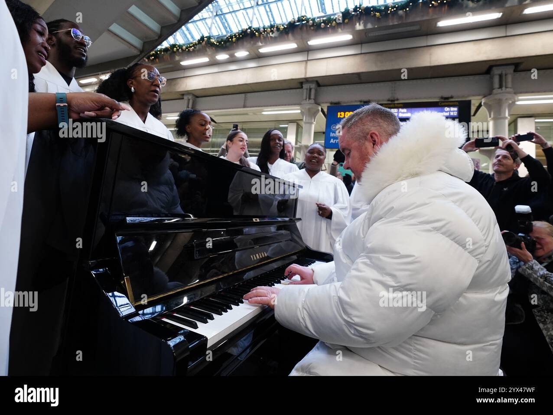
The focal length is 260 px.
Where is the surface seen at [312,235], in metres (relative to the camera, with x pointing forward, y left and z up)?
(3.74, -0.50, -0.40)

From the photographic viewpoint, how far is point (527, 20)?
6.39 metres

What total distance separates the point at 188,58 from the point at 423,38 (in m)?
7.54

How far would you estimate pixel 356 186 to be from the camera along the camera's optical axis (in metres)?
3.91

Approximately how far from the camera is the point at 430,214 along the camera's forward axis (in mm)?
920

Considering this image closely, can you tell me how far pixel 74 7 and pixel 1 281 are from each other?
558cm

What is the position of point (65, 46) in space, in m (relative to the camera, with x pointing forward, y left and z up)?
(1.98, 1.59, 1.21)

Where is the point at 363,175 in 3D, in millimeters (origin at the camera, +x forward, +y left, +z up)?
(1196, -392, 145)

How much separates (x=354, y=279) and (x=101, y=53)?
27.6 feet

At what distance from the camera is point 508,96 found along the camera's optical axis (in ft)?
22.6

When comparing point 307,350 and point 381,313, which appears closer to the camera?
point 381,313

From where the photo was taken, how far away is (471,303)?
39.5 inches

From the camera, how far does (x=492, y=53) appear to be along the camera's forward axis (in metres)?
6.62

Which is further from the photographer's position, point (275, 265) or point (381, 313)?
point (275, 265)

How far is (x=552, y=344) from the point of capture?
1.77 m

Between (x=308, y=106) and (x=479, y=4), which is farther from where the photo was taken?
(x=308, y=106)

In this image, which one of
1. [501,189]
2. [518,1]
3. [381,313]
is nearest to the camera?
[381,313]

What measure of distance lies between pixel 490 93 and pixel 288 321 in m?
9.18

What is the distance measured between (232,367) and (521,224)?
8.05 feet

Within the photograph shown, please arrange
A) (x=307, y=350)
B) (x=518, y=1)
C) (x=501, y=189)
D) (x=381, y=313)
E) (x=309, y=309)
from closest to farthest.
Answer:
(x=381, y=313)
(x=309, y=309)
(x=307, y=350)
(x=501, y=189)
(x=518, y=1)

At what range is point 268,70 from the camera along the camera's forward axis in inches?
351

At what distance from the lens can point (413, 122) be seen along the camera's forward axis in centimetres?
115

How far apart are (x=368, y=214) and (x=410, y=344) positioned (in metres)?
0.52
